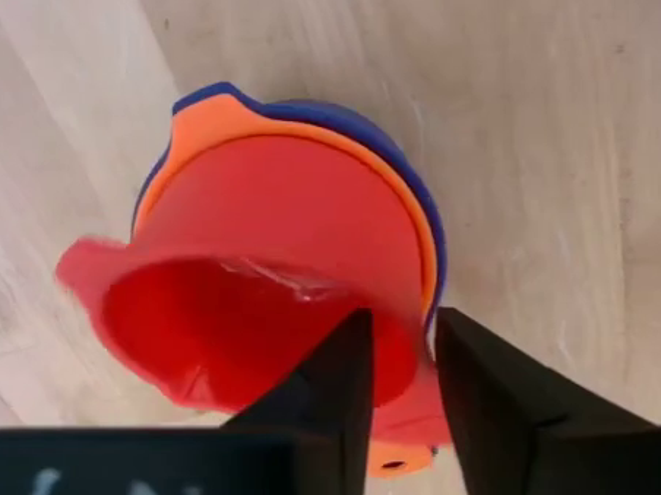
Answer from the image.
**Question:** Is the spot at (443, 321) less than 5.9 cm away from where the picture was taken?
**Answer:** nope

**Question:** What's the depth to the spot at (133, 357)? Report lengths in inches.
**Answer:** 4.3 in

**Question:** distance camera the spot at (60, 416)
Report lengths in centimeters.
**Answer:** 22.6 cm

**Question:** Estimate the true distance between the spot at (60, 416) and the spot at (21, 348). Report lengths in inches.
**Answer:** 1.5 in

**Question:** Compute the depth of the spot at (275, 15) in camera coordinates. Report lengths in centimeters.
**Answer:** 14.9 cm

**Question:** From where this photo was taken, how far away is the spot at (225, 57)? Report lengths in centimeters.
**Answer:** 15.5 cm

